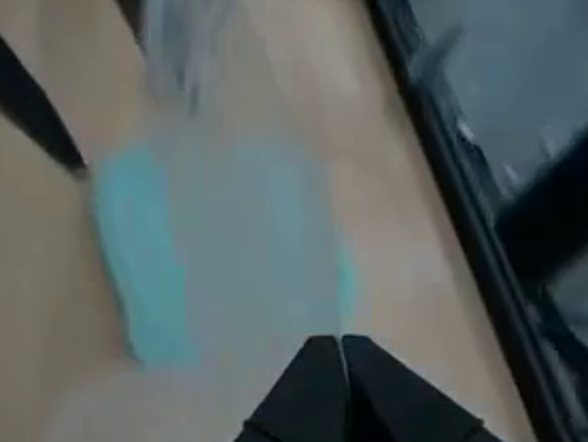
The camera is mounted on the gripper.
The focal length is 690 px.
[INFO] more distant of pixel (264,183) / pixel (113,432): pixel (264,183)
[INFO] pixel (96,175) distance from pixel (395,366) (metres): 0.361
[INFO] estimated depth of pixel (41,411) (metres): 0.324
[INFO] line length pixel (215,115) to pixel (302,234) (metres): 0.115
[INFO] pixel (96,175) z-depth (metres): 0.423
